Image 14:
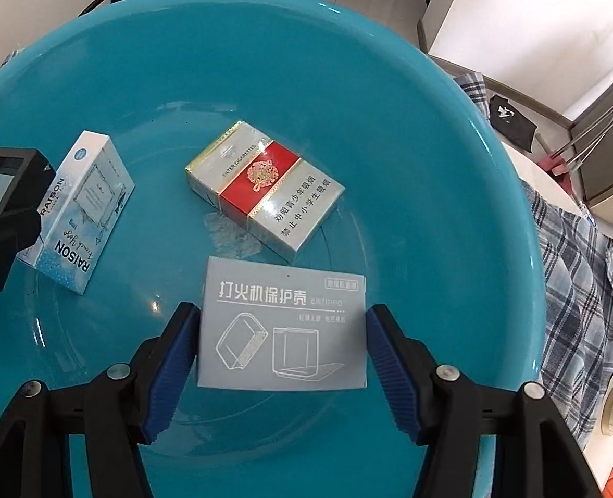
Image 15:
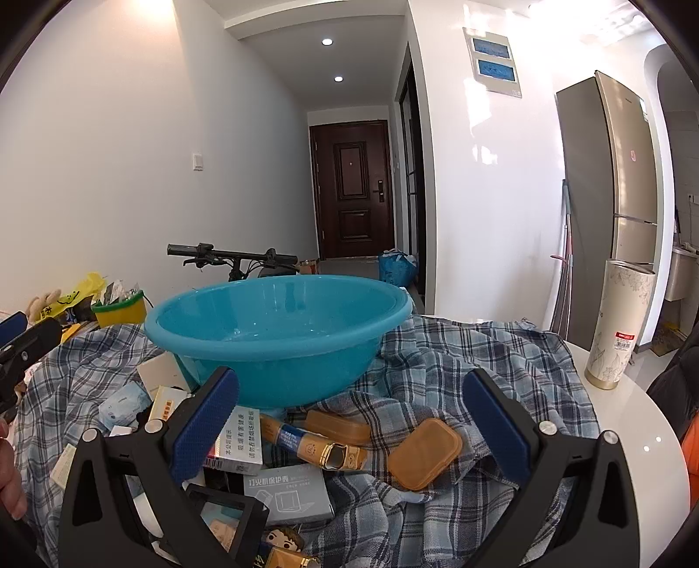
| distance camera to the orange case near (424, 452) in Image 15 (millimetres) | 178 |
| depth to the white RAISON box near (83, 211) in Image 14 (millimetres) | 148 |
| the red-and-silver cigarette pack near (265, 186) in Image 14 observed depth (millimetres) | 191 |
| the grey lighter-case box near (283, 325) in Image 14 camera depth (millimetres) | 111 |
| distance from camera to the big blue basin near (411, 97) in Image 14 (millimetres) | 156 |
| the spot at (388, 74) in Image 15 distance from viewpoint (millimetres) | 2275 |
